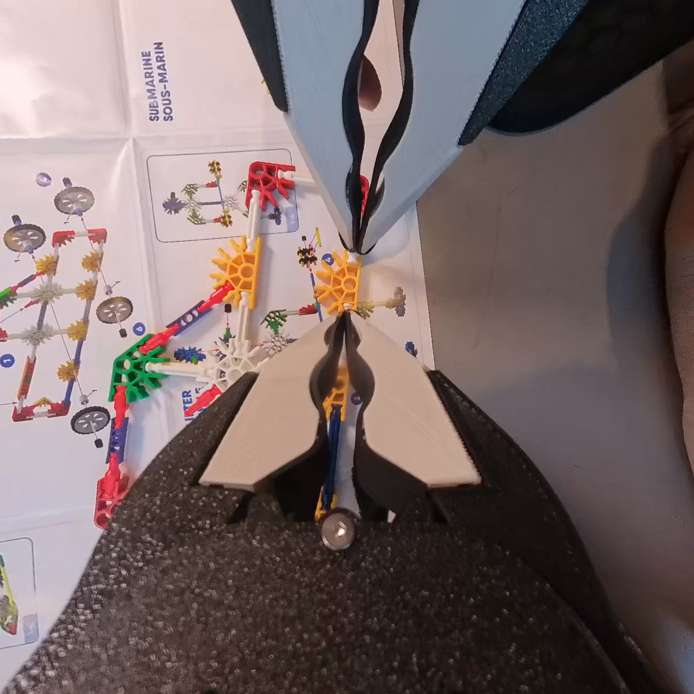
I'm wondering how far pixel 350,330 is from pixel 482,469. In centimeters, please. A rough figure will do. about 7 cm
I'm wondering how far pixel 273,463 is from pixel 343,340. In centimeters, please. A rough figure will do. about 9 cm
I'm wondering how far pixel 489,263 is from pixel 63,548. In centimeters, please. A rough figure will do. about 27 cm
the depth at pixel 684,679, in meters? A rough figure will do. about 0.17 m
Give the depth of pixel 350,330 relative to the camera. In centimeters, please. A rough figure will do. about 12 cm
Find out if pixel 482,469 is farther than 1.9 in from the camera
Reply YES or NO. YES
